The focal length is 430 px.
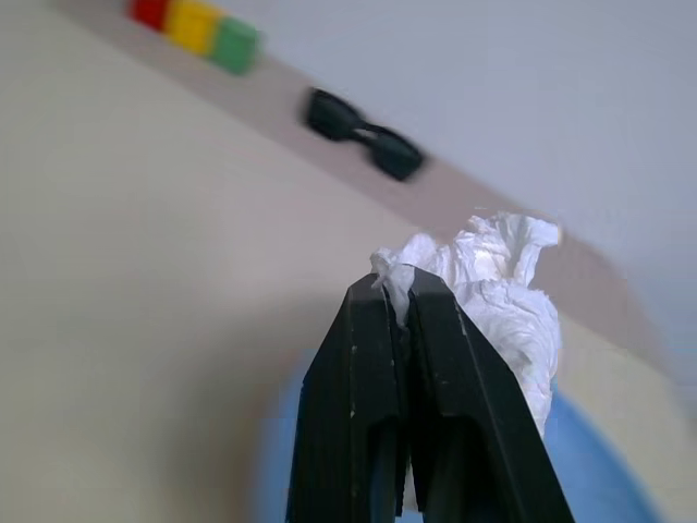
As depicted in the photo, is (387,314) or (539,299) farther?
(539,299)

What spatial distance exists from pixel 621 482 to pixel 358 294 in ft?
0.747

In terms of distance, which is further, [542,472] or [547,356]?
[547,356]

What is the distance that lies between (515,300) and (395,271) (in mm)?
39

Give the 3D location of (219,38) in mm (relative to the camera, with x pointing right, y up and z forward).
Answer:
(-126, 224, 432)

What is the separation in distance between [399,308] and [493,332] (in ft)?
0.106

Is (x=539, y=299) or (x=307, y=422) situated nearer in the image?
(x=307, y=422)

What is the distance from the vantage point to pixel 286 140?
1.324ft

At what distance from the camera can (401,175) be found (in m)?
0.448

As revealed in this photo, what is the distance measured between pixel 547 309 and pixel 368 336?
0.064 meters

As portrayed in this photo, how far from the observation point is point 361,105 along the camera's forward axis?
0.530 metres

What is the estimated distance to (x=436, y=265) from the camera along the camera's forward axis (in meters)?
0.111

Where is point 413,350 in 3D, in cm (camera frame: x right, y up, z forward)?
(1.1, -1.5, 7.1)

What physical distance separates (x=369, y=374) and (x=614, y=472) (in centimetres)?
23.2

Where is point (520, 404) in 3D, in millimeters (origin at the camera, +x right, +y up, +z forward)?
(25, -21, 62)

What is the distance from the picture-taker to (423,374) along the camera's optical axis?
2.52 inches

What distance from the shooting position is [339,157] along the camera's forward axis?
43.1cm

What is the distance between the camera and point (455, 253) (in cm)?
11.7

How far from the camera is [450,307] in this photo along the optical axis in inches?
2.89

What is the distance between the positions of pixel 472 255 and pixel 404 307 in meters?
0.046

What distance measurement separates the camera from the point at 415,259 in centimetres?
10.8
